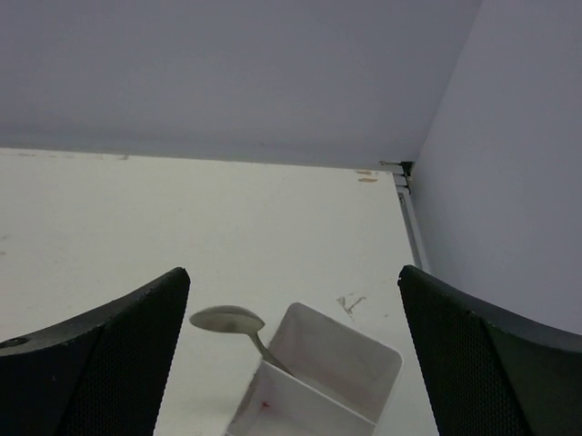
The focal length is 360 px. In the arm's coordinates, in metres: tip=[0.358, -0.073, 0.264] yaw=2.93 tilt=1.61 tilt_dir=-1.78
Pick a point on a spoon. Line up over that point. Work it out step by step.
Spoon: pixel (216, 318)
Going straight down, the gripper lands at: (279, 421)
Gap right in the picture ≈ -0.045 m
Gap up in the picture ≈ 0.022 m
Picture right, in the arm's axes = (cos(yaw), sin(yaw)) = (cos(2.93), sin(2.93)) = (-0.978, 0.210)
Picture up, in the arm's axes = (-sin(yaw), cos(yaw)) = (-0.210, -0.978)
Move = gap right × picture right + gap up × picture up = -0.045 × (-0.978, 0.210) + 0.022 × (-0.210, -0.978) = (0.039, -0.031) m
Goal = tip + move = (0.358, -0.073) + (0.039, -0.031) = (0.397, -0.104) m
Length of the move = √(0.039² + (-0.031)²) = 0.050 m
Lined up already (within 0.02 m)? 0.050 ≥ 0.02, so no
